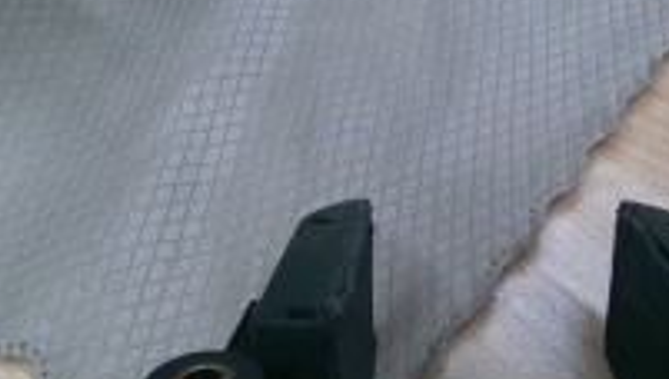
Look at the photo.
How far does the camera sit from the surface at (490, 300)? Round it.
Answer:
11 cm, roughly.
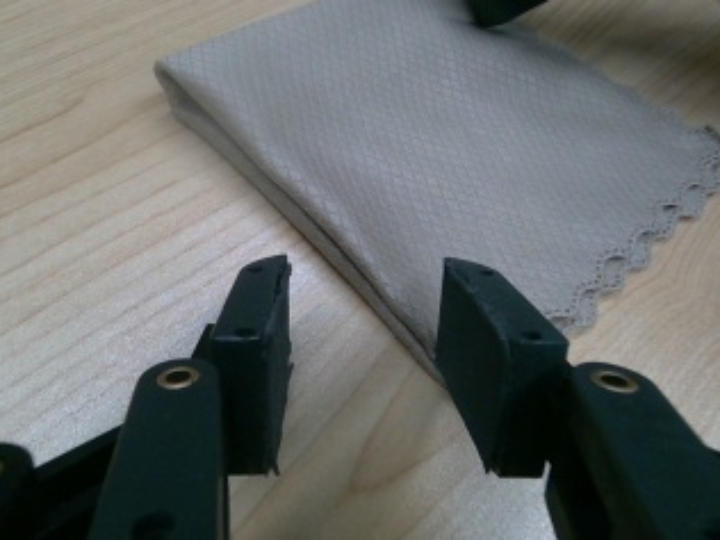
How far does the camera sit from the surface at (153, 172)? Round it.
Answer:
13 cm, roughly.
